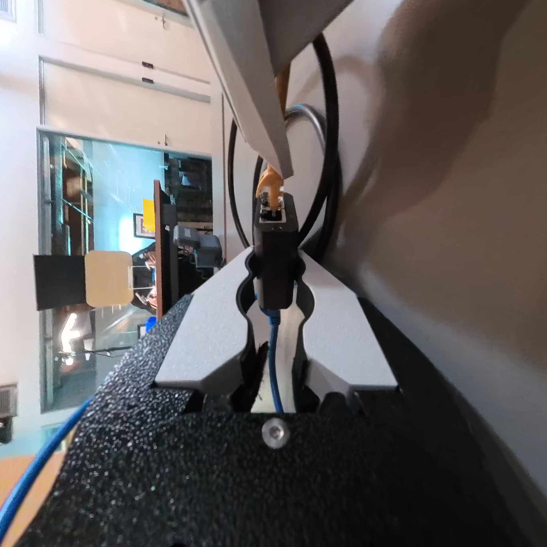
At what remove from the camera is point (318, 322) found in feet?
0.270

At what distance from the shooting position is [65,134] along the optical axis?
10.278ft

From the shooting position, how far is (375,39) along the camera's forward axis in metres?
0.100

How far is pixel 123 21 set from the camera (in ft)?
11.204

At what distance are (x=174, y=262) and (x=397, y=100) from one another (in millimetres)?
1640

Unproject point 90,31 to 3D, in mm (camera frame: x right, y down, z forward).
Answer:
(-2591, -3435, 3254)

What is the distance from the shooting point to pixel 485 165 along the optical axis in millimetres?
66

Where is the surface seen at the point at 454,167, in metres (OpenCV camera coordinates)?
(0.057, -0.034, 0.073)

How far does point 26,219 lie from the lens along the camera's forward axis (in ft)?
9.628

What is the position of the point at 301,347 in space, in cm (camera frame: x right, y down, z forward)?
(0.9, 2.4, 7.3)

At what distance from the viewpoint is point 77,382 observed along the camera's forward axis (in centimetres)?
320.6

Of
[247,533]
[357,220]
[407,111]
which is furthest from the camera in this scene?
[357,220]

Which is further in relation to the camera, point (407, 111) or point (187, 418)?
point (407, 111)

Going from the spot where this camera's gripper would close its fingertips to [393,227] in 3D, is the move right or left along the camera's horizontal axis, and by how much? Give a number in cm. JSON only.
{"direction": "right", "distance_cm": 4.9}

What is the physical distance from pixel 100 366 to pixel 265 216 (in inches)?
167.26

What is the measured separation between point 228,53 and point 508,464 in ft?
0.462

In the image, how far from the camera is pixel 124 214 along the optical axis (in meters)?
3.413

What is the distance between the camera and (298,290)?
0.108 meters

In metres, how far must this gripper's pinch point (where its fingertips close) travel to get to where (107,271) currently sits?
1.616

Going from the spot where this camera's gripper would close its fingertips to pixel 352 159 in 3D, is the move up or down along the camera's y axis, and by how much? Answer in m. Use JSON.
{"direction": "up", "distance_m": 0.042}

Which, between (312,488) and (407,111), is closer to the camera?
(312,488)

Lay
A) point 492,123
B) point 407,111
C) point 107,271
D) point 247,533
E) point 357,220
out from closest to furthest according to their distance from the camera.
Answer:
point 247,533
point 492,123
point 407,111
point 357,220
point 107,271

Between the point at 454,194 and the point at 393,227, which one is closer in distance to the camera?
the point at 454,194

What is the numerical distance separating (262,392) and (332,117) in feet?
0.806

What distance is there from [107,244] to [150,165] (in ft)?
4.479

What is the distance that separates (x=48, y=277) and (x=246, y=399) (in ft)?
5.276

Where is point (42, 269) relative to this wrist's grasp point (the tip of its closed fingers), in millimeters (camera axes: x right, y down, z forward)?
(-1191, -7, 1030)
